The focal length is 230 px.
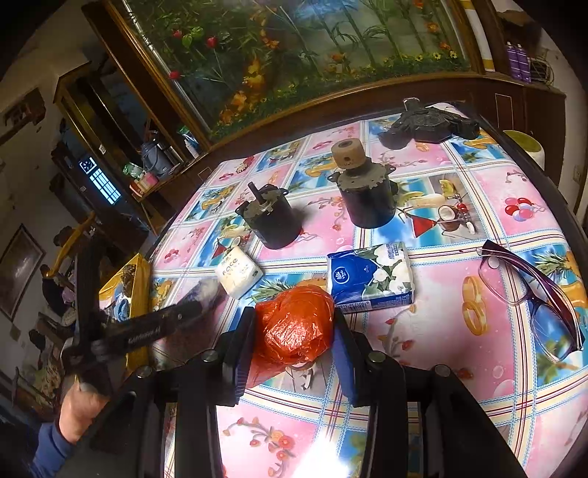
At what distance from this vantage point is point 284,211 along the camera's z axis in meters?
0.27

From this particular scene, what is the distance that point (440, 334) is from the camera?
14.0 centimetres

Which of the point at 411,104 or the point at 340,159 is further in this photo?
the point at 411,104

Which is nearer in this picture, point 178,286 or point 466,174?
point 466,174

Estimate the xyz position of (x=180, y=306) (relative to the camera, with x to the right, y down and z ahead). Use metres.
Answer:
(-0.124, 0.060, 0.231)

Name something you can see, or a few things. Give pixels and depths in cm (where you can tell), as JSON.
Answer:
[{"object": "purple glasses", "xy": [533, 297]}, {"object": "patterned tablecloth", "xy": [441, 348], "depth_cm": 13.2}, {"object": "crumpled orange plastic bag", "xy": [294, 325], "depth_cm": 10.5}, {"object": "blue floral tissue pack", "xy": [370, 275], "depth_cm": 17.8}]

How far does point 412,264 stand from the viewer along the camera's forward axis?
0.633 feet

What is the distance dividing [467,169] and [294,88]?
1.21 metres

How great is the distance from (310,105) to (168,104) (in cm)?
115.3

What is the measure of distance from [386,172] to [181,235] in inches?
18.17

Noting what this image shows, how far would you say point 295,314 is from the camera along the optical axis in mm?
108

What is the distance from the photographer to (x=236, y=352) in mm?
82

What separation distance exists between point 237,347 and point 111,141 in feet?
8.37

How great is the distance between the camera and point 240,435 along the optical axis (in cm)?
15.2

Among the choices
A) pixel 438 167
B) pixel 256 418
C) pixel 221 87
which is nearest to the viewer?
pixel 256 418

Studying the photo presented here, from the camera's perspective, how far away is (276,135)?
4.062ft

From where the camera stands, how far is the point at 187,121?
4.207 ft

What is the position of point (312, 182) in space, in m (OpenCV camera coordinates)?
(0.039, -0.123, 0.374)
